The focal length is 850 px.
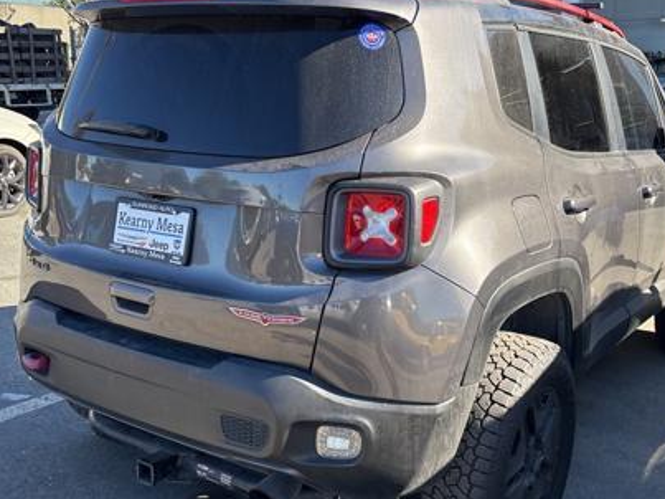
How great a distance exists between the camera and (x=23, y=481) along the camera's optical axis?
3.39m

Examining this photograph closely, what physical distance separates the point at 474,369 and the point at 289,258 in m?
0.62

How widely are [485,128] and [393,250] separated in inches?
22.4

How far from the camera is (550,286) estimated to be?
2.79m

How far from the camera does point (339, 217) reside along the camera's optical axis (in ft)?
7.45

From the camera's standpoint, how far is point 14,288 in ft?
19.8

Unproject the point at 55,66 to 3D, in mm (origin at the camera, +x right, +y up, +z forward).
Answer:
(-4737, 3122, 14737)

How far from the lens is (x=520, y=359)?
2.64 metres

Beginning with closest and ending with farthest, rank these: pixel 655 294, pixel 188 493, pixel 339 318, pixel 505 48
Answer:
pixel 339 318 → pixel 505 48 → pixel 188 493 → pixel 655 294

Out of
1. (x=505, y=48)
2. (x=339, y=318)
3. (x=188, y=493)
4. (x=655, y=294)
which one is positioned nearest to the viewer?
(x=339, y=318)

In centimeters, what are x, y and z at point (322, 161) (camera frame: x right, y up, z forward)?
(-3, 24, 230)

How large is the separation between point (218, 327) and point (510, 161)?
102 centimetres

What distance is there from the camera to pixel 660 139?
4.09 meters

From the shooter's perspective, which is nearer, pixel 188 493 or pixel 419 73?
pixel 419 73

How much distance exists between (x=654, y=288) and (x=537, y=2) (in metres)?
1.60

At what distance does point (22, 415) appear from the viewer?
13.0ft

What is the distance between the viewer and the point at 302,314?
7.42 ft

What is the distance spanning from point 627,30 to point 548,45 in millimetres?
23156

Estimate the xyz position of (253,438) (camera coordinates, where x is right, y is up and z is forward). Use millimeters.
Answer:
(-215, -515, 2327)

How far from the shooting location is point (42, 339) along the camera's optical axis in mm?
2804

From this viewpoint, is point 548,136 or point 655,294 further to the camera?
point 655,294

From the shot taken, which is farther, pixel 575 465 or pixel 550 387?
pixel 575 465

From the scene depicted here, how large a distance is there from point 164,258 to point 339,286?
58 cm
